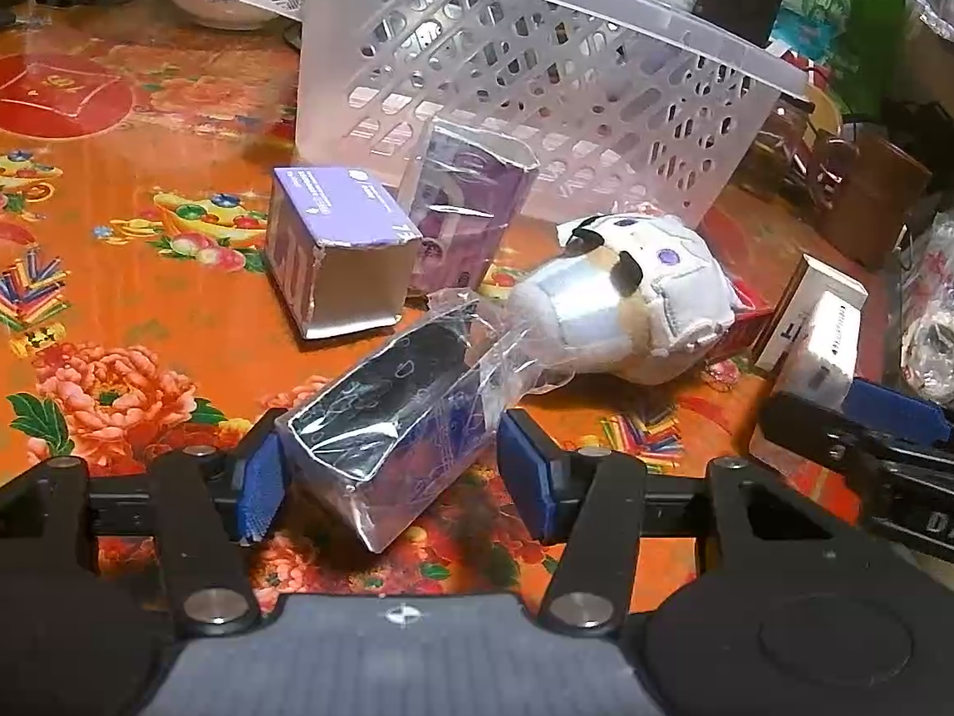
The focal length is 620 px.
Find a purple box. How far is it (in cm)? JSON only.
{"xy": [338, 257], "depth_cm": 18.9}
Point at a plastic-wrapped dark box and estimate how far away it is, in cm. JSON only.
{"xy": [398, 431], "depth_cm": 13.2}
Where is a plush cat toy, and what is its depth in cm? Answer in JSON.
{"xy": [638, 299], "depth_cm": 19.1}
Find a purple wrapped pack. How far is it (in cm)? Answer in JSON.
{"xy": [472, 199], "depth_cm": 21.6}
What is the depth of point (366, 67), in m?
0.27
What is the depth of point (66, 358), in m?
0.17
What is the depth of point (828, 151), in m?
0.46
